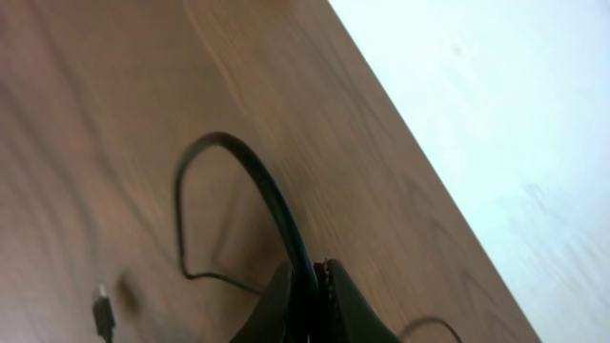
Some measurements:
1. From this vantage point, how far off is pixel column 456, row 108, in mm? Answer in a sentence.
It's 597 mm away.
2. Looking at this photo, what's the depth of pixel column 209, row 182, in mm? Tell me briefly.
About 408 mm from the camera.
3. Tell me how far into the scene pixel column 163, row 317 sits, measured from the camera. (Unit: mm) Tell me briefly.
Roughly 325 mm.
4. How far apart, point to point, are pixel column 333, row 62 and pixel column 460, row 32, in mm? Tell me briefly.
Close to 242 mm.
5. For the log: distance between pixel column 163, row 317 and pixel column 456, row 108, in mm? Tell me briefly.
Roughly 588 mm.
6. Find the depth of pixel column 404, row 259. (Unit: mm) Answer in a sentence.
It's roughly 533 mm from the lens.
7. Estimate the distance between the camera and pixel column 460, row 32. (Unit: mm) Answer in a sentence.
That's 549 mm.
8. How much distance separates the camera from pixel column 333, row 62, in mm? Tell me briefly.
Around 644 mm.
